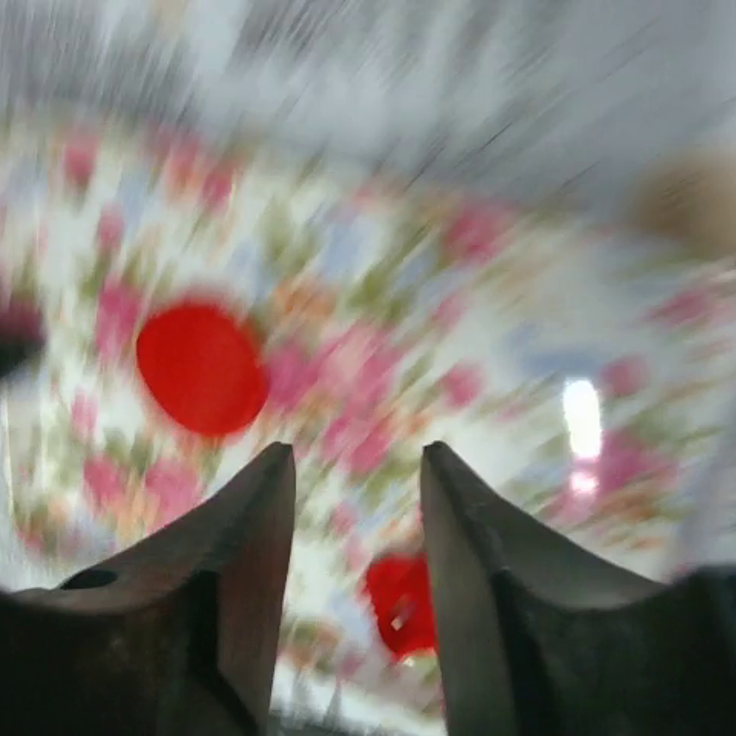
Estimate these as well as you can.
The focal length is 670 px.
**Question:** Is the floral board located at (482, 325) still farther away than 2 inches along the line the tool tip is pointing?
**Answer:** yes

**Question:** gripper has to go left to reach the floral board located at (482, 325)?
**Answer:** no

